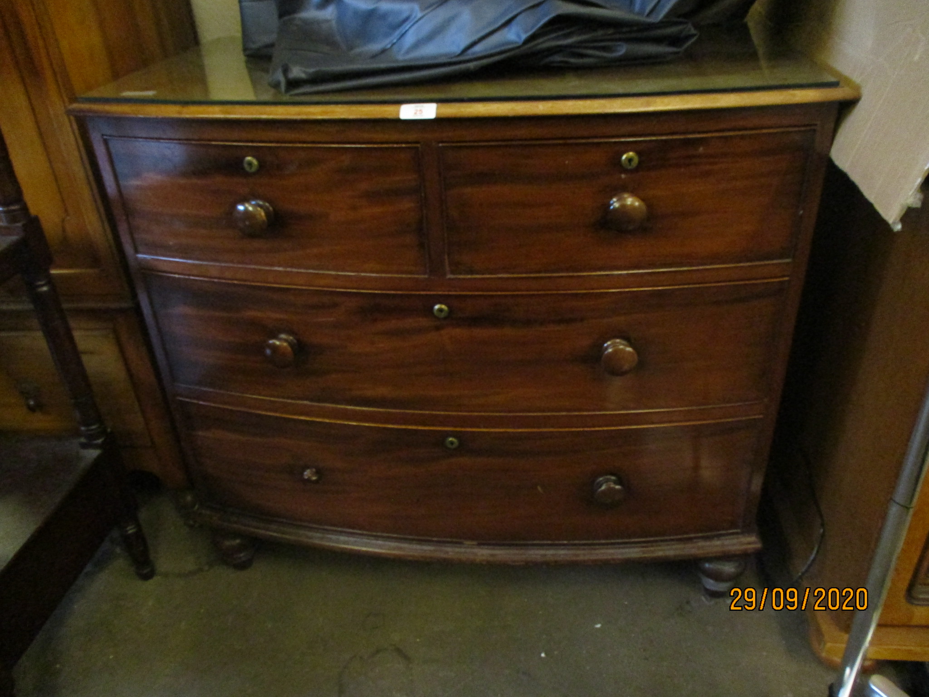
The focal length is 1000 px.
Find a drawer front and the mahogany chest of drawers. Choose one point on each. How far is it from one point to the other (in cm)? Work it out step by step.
Drawer front: pixel (472, 344), depth ≈ 153.7 cm
Mahogany chest of drawers: pixel (475, 312), depth ≈ 150.7 cm
Gap in the image plane ≈ 4.7 cm
Depth gap = 153.7 - 150.7 = 3.0 cm
Total distance = sqrt(gap in the image plane^2 + depth gap^2) = sqrt(4.7^2 + 3.0^2) = 5.6 cm
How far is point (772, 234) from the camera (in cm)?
143.4
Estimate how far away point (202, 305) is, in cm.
160.2
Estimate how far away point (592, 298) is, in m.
1.481
